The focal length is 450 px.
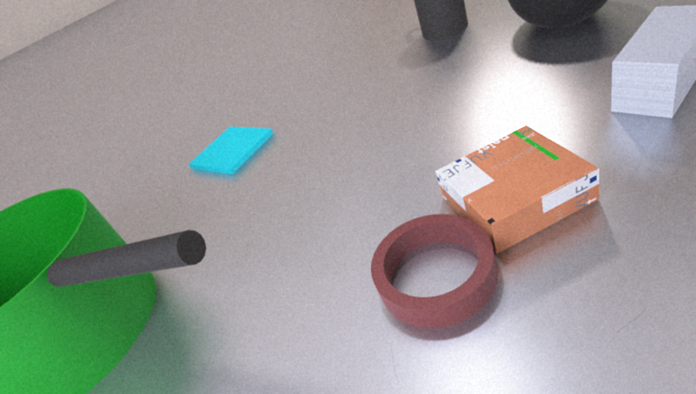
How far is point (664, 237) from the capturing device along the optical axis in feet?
1.081

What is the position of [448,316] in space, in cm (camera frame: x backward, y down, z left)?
(-32.7, 8.6, -7.3)

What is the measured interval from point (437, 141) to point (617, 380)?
30.4 cm

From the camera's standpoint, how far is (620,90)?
432 millimetres

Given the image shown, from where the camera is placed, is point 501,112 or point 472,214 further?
point 501,112

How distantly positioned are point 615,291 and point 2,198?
98.6 centimetres

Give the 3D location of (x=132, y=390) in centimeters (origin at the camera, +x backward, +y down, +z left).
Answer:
(-39.0, 16.7, 18.6)

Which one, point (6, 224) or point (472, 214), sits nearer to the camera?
point (472, 214)

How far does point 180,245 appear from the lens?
0.275 metres

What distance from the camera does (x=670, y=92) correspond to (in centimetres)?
40.2

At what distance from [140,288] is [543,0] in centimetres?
57.4

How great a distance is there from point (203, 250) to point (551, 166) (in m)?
0.280

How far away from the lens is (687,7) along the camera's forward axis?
0.445 meters

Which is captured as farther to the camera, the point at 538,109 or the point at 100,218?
the point at 538,109

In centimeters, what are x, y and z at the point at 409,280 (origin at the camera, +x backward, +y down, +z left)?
(-37.8, 7.0, -5.2)

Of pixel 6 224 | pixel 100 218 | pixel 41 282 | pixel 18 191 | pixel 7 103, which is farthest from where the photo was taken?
pixel 7 103

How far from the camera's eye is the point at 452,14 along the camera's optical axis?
692 mm

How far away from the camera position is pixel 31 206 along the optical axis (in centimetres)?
49.1

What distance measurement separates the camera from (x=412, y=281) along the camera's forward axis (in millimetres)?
376

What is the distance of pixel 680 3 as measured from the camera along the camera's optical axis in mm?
559

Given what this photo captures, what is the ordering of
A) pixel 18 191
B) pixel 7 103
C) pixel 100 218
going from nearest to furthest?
pixel 100 218 < pixel 18 191 < pixel 7 103

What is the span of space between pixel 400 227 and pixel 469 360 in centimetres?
12.6

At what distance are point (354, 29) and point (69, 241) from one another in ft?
2.211
